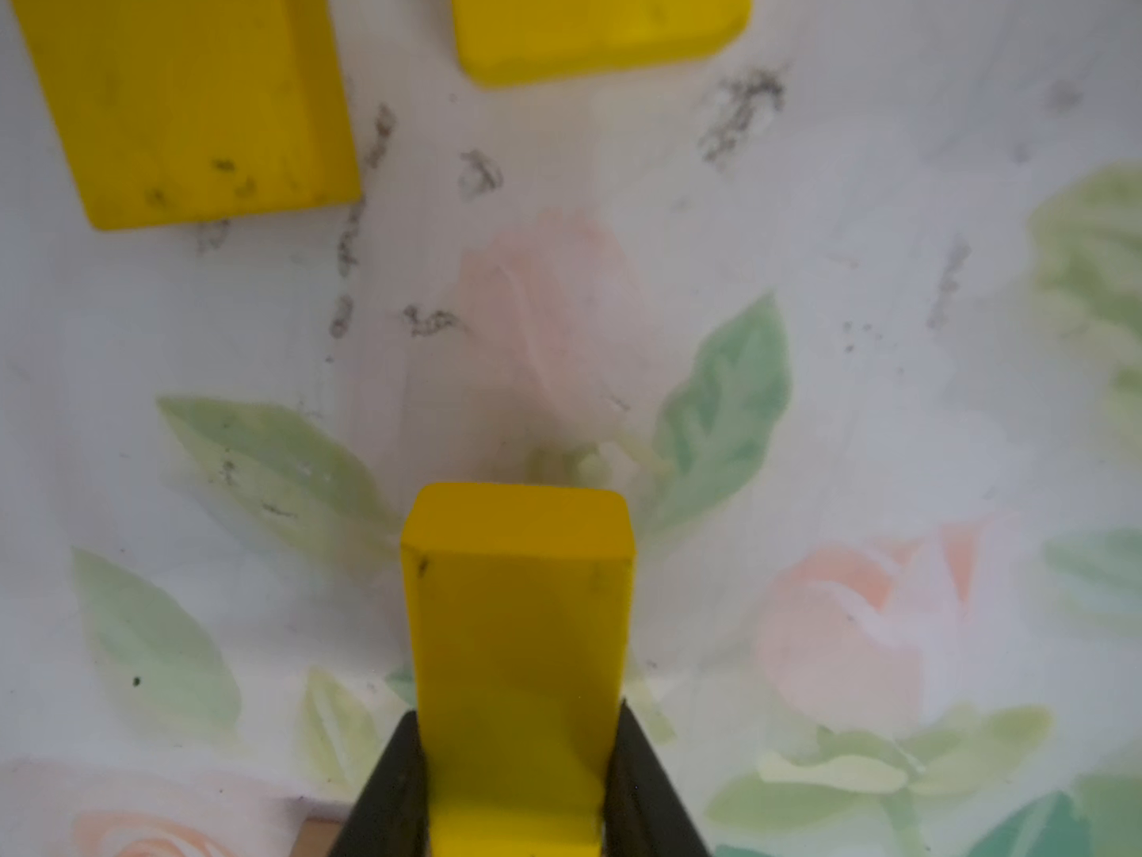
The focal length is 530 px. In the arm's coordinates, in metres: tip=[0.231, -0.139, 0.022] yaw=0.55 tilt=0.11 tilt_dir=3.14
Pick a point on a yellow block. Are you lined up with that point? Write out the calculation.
Yellow block: pixel (191, 79)
Spot straight below the gripper: (521, 740)
Error right in the image ≈ -0.035 m
Error up in the image ≈ 0.096 m
Image right, in the arm's axes = (cos(yaw), sin(yaw)) = (cos(0.55), sin(0.55)) = (0.853, 0.523)
Image up, in the arm's axes = (-sin(yaw), cos(yaw)) = (-0.523, 0.853)
Move = error right × image right + error up × image up = -0.035 × (0.853, 0.523) + 0.096 × (-0.523, 0.853) = (-0.080, 0.064) m
New position = tip + move = (0.231, -0.139) + (-0.080, 0.064) = (0.151, -0.075) m
Distance to move = √((-0.080)² + 0.064²) = 0.102 m
Lined up (within 0.02 m)? 0.102 ≥ 0.02, so no
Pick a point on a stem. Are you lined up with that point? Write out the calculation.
Stem: pixel (899, 809)
Spot straight below the gripper: (521, 740)
Error right in the image ≈ 0.078 m
Error up in the image ≈ -0.027 m
Image right, in the arm's axes = (cos(yaw), sin(yaw)) = (cos(0.55), sin(0.55)) = (0.853, 0.523)
Image up, in the arm's axes = (-sin(yaw), cos(yaw)) = (-0.523, 0.853)
Move = error right × image right + error up × image up = 0.078 × (0.853, 0.523) + (-0.027) × (-0.523, 0.853) = (0.081, 0.018) m
New position = tip + move = (0.231, -0.139) + (0.081, 0.018) = (0.312, -0.121) m
Distance to move = √(0.081² + 0.018²) = 0.083 m
Lined up (within 0.02 m)? 0.083 ≥ 0.02, so no
